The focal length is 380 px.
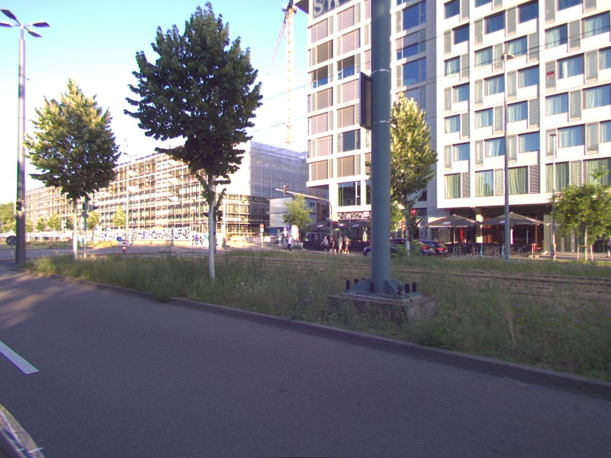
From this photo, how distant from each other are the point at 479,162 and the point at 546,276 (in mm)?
26575

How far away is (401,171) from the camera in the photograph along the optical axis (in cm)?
1752

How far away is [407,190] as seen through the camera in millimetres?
17957

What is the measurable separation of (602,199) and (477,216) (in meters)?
14.4

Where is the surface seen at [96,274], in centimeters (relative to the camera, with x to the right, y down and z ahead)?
(-632, 134, 1153)

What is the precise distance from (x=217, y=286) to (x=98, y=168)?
35.8 ft

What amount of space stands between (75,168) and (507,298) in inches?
662

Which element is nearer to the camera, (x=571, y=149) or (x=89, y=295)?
(x=89, y=295)

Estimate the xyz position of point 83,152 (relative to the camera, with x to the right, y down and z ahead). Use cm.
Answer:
(-919, -308, 1575)

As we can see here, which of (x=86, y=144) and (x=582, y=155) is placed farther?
(x=582, y=155)

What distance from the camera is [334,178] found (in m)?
49.2

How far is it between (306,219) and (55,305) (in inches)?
1640

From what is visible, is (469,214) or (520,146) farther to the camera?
(469,214)

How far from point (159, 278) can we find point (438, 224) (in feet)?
98.8

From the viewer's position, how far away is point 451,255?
17197mm

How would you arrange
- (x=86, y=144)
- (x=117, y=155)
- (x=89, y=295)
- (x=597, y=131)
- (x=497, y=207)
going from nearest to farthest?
1. (x=89, y=295)
2. (x=86, y=144)
3. (x=117, y=155)
4. (x=597, y=131)
5. (x=497, y=207)

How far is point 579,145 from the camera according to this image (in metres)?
30.6

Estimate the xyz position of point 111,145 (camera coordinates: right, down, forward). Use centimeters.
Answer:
(-834, -348, 1641)

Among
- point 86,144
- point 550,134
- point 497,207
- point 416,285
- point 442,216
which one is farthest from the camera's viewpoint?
point 442,216

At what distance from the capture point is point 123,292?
9.39 meters

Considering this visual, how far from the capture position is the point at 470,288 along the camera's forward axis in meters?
7.18

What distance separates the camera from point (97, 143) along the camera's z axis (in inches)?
625

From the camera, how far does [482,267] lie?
14.4m
